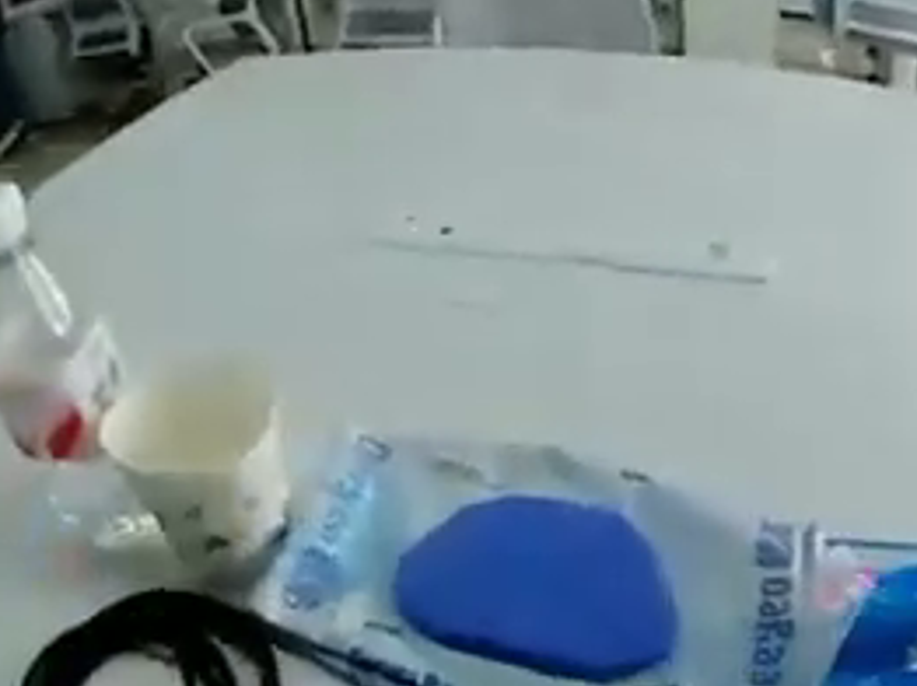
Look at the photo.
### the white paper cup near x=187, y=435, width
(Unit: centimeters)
6 cm

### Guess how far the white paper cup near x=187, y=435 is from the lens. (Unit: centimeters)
28 cm

